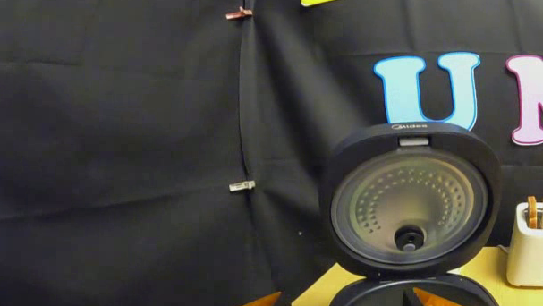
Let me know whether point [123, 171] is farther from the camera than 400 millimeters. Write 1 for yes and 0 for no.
1

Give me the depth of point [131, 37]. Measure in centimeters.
Depth: 71.9 centimeters.

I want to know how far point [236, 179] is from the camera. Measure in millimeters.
It's about 1036 millimeters away.

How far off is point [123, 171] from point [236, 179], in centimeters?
Roughly 43.3 centimeters.

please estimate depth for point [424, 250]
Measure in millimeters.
I'd estimate 346 millimeters.

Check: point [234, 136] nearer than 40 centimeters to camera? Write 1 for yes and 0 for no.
0

